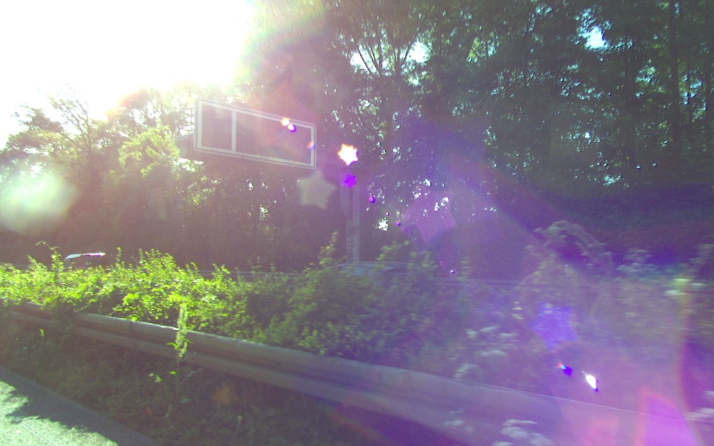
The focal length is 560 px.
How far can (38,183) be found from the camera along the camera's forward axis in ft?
254

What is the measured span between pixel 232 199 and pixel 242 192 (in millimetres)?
2981

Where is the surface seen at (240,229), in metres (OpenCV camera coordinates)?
(-8.43, 0.49, 42.87)

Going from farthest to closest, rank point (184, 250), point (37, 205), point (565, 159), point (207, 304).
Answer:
point (37, 205)
point (184, 250)
point (565, 159)
point (207, 304)

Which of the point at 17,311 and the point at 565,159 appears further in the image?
the point at 565,159

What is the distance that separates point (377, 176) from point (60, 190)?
157ft

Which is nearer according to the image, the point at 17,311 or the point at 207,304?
the point at 207,304

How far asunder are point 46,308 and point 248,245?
3018cm

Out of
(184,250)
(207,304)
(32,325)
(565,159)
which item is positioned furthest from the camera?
(184,250)

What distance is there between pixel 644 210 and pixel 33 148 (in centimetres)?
8023

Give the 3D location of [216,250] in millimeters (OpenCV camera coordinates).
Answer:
(-9256, 1811, 39080)

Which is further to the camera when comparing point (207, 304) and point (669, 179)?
point (669, 179)

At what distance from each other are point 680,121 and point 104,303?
23274 mm

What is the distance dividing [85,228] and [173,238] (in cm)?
1789

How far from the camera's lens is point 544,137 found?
23919mm

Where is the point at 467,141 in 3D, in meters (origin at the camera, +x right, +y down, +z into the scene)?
(4.35, -3.11, 21.72)

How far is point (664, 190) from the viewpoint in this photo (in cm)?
1725

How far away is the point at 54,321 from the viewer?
8.01m

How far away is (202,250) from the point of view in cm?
4082

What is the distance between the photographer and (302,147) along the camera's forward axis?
82.0ft

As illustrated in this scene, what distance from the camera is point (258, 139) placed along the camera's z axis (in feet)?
76.6

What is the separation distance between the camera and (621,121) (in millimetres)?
21491

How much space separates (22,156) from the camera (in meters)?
69.0
